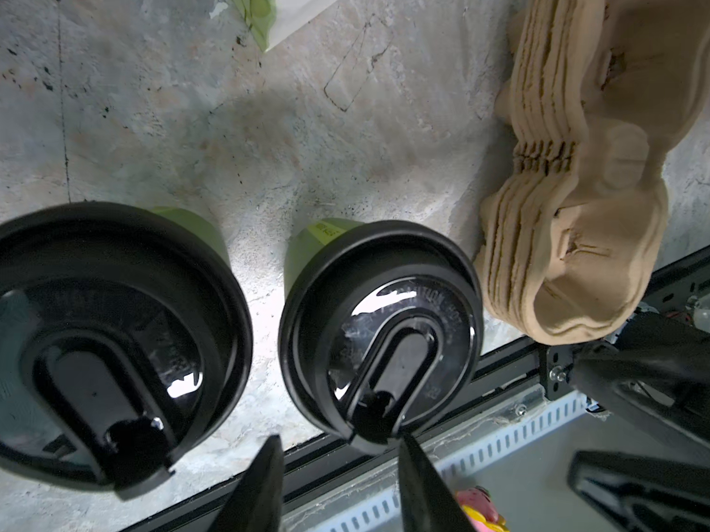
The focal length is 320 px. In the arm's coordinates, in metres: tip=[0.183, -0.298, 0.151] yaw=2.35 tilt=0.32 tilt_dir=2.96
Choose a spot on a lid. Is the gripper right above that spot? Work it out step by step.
Lid: pixel (382, 311)
Spot straight below the gripper: (322, 411)
Offset right in the picture: about 0.022 m
Offset up in the picture: about 0.031 m
Picture right, in the arm's axes = (cos(yaw), sin(yaw)) = (cos(2.35), sin(2.35)) = (-0.703, 0.711)
Picture up, in the arm's axes = (-sin(yaw), cos(yaw)) = (-0.711, -0.703)
Move = offset right * picture right + offset up * picture up = 0.022 * (-0.703, 0.711) + 0.031 * (-0.711, -0.703) = (-0.038, -0.006) m
Goal = tip + move = (0.183, -0.298) + (-0.038, -0.006) = (0.145, -0.304) m
Distance to move = sqrt((-0.038)^2 + (-0.006)^2) = 0.038 m
Lined up (within 0.02 m)? 0.038 >= 0.02, so no
